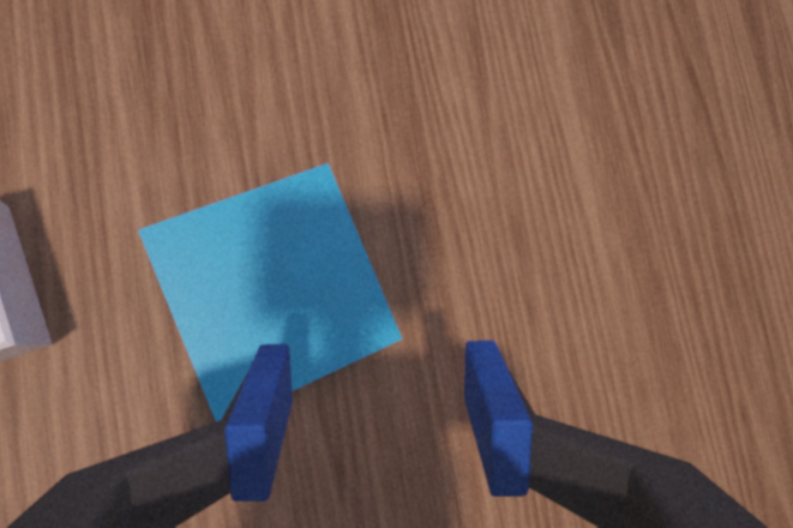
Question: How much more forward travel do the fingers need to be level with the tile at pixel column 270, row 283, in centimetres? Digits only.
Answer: 7.3

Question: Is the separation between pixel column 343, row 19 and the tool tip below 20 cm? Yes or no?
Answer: Yes

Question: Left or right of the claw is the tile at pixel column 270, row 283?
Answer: left

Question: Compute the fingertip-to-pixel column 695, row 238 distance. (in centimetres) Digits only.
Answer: 19.2

